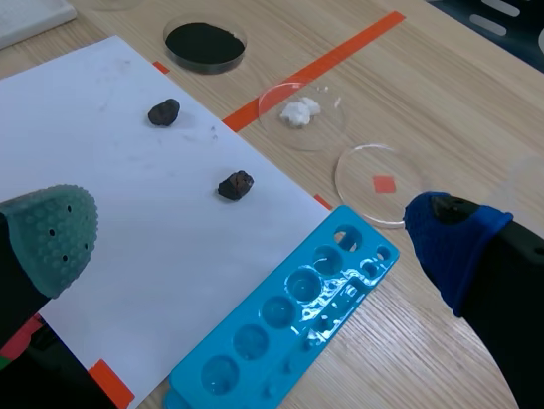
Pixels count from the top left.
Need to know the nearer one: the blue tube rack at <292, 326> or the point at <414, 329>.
the blue tube rack at <292, 326>
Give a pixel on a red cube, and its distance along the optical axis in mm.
red cube not found
